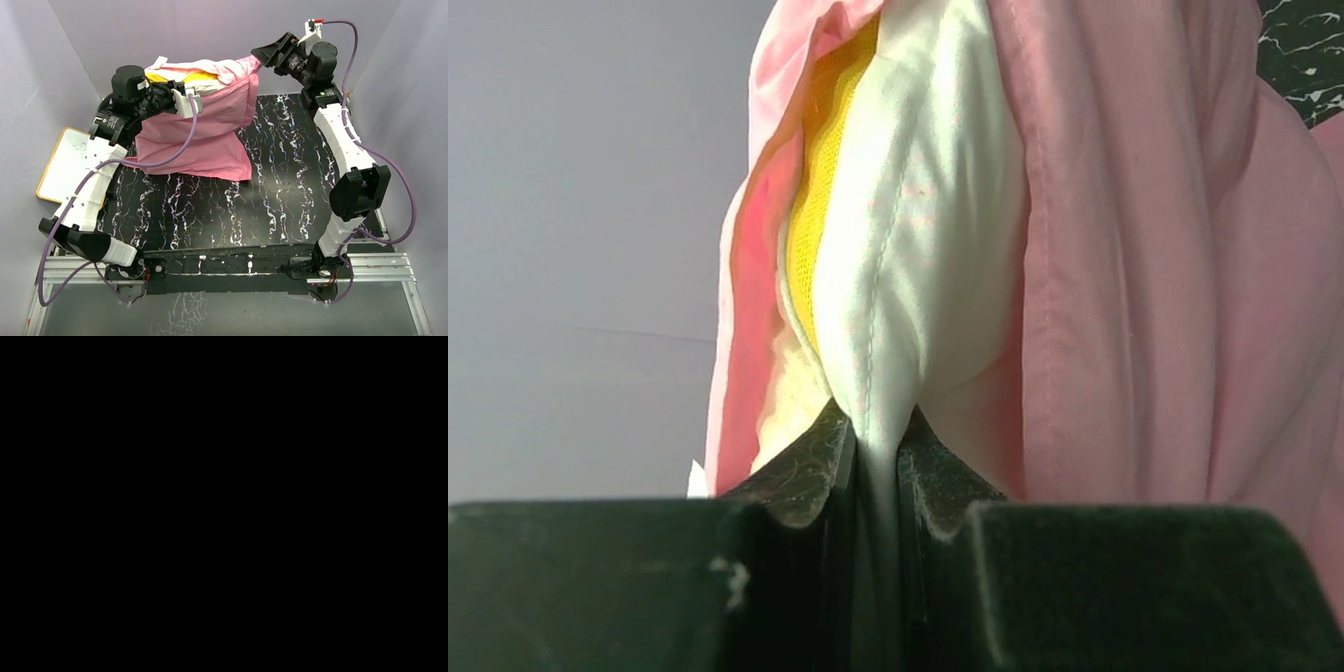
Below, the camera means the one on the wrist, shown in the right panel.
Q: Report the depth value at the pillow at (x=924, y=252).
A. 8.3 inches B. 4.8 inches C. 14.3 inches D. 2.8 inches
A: B
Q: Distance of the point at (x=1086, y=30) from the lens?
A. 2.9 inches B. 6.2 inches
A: B
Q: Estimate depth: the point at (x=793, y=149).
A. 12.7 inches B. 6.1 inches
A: B
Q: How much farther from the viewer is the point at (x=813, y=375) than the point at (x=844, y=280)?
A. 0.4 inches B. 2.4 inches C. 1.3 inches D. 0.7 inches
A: C
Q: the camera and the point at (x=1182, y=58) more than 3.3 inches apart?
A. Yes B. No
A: A
